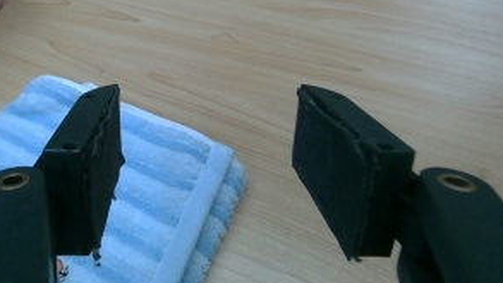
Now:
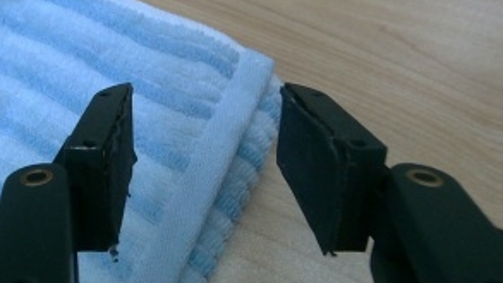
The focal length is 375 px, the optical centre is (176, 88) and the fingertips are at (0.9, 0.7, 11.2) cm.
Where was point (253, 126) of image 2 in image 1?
[220, 194]
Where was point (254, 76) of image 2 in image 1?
[220, 161]
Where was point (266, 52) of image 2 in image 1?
[231, 142]
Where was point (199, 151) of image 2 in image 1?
[186, 212]
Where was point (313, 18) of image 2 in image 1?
[265, 115]
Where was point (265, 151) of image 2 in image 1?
[230, 211]
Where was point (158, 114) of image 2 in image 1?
[158, 188]
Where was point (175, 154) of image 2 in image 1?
[170, 215]
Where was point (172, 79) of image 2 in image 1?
[167, 165]
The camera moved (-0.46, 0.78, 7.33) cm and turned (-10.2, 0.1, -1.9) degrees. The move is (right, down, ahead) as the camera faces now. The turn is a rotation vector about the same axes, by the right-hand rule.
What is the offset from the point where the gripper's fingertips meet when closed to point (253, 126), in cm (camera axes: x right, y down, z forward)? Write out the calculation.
In image 1: (220, 194)
Lens distortion: small
Corrected for the turn = (220, 194) rotated by (10.2, -0.1, 1.9) degrees = (216, 126)
Disparity in x = 216 - 253 = -37 px
Pixels from centre = 216 - 176 = 40 px
Depth = (focal length * move right - pixels from centre * move ahead) / disparity = (375 * (-0.46) - 40 * 7.33) / (-37) = (-172.5 - 293.2) / (-37) = -465.7 / (-37) = 12.6 cm
Right of the camera = (x - centre x) * depth / focal length = (253 - 176) * 12.6 / 375 = 2.6 cm
Down from the camera = (y - centre y) * depth / focal length = (126 - 88) * 12.6 / 375 = 1.3 cm
Offset = (right, down, depth) - fingertips = (2.6, 1.3, 12.6) - (0.9, 0.7, 11.2) = (1.7, 0.6, 1.4) cm
Would the fingertips close on that exact spot? maybe
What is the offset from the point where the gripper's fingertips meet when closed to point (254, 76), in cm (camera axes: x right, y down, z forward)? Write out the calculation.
In image 1: (220, 161)
Lens distortion: small
Corrected for the turn = (220, 161) rotated by (10.2, -0.1, 1.9) degrees = (217, 95)
Disparity in x = 217 - 254 = -37 px
Pixels from centre = 217 - 176 = 41 px
Depth = (focal length * move right - pixels from centre * move ahead) / disparity = (375 * (-0.46) - 41 * 7.33) / (-37) = (-172.5 - 300.53) / (-37) = -473.03 / (-37) = 12.8 cm
Right of the camera = (x - centre x) * depth / focal length = (254 - 176) * 12.8 / 375 = 2.7 cm
Down from the camera = (y - centre y) * depth / focal length = (76 - 88) * 12.8 / 375 = -0.4 cm
Offset = (right, down, depth) - fingertips = (2.7, -0.4, 12.8) - (0.9, 0.7, 11.2) = (1.8, -1.1, 1.6) cm
Would the fingertips close on that exact spot? no
